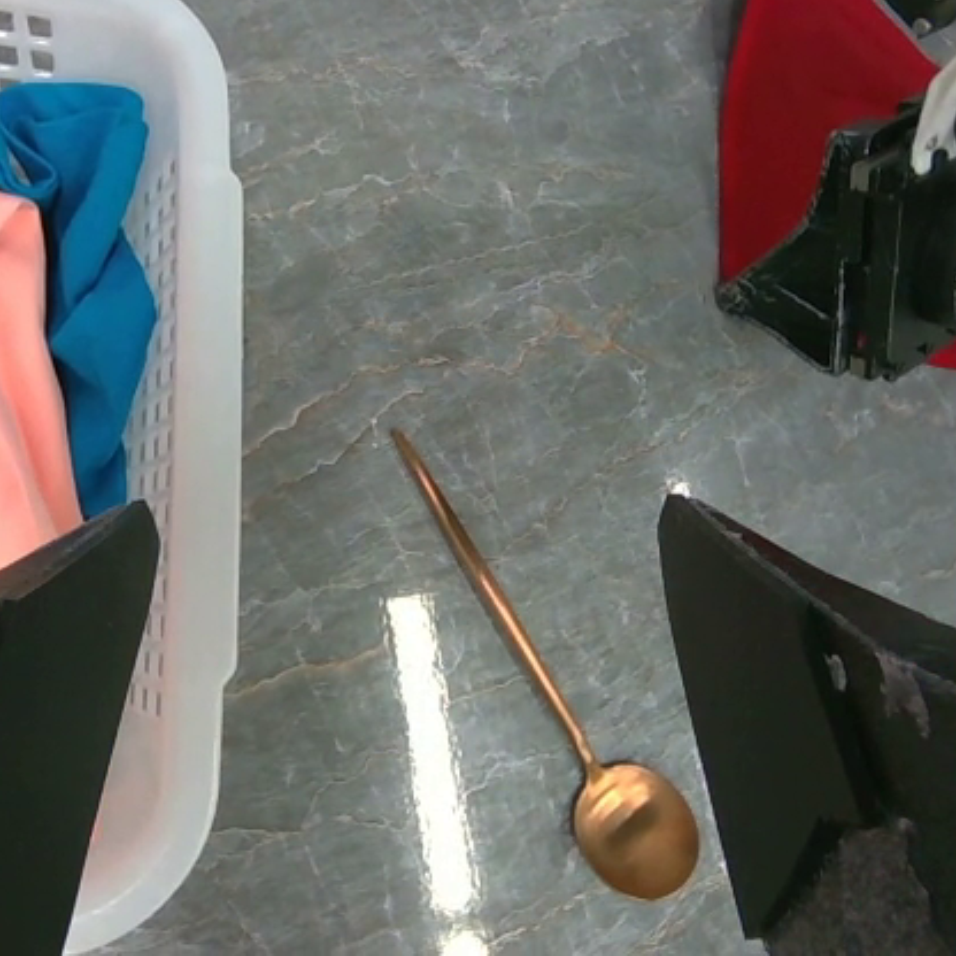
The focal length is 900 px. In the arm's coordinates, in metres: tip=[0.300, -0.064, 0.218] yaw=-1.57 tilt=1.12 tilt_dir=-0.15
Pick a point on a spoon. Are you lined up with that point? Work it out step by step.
Spoon: pixel (635, 828)
Going straight down, the gripper lands at: (249, 572)
Offset right in the picture: about 0.152 m
Offset up in the picture: about -0.100 m
Picture right, in the arm's axes = (cos(yaw), sin(yaw)) = (cos(-1.57), sin(-1.57)) = (0.001, -1.000)
Picture up, in the arm's axes = (-sin(yaw), cos(yaw)) = (1.000, 0.001)
Move = offset right * picture right + offset up * picture up = 0.152 * (0.001, -1.000) + (-0.100) * (1.000, 0.001) = (-0.100, -0.152) m
Target = tip + move = (0.300, -0.064) + (-0.100, -0.152) = (0.200, -0.216) m
Distance to move = sqrt((-0.100)^2 + (-0.152)^2) = 0.182 m
Lined up (within 0.02 m)? 0.182 >= 0.02, so no
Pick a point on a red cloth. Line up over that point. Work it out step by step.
Red cloth: pixel (823, 60)
Going straight down, the gripper lands at: (249, 572)
Offset right in the picture: about 0.295 m
Offset up in the picture: about 0.271 m
Picture right, in the arm's axes = (cos(yaw), sin(yaw)) = (cos(-1.57), sin(-1.57)) = (0.001, -1.000)
Picture up, in the arm's axes = (-sin(yaw), cos(yaw)) = (1.000, 0.001)
Move = offset right * picture right + offset up * picture up = 0.295 * (0.001, -1.000) + 0.271 * (1.000, 0.001) = (0.271, -0.295) m
Target = tip + move = (0.300, -0.064) + (0.271, -0.295) = (0.571, -0.359) m
Distance to move = sqrt(0.271^2 + (-0.295)^2) = 0.401 m
Already lined up (within 0.02 m)? 0.401 >= 0.02, so no
